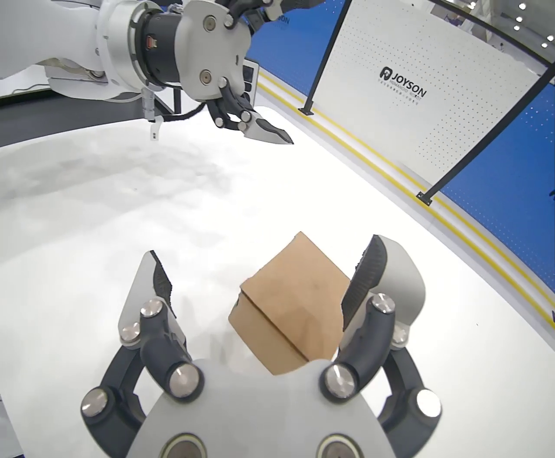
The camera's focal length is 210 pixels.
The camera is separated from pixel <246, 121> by 19.4 centimetres.
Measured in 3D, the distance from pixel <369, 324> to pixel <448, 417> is 28.9 centimetres.
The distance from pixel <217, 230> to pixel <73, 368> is 18.8 centimetres.
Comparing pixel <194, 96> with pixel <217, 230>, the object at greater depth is pixel <217, 230>.
